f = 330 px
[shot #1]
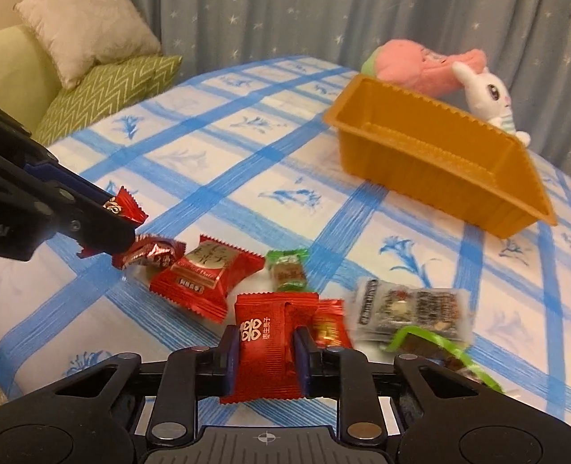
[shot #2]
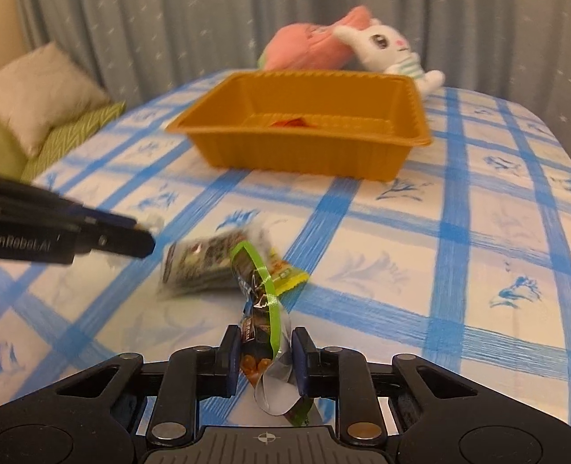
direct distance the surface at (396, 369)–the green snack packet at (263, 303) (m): 0.08
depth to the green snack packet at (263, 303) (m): 0.15
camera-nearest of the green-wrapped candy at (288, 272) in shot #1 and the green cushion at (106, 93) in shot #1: green-wrapped candy
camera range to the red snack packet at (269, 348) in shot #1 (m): 0.13
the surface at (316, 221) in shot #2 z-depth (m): 0.29
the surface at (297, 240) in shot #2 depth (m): 0.27
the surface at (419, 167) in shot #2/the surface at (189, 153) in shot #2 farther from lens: surface at (189, 153) in shot #2
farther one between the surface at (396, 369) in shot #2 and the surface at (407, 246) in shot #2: surface at (407, 246) in shot #2
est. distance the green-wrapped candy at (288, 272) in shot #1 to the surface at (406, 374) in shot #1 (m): 0.15
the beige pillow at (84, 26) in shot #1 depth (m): 0.78
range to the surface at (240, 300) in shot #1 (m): 0.15
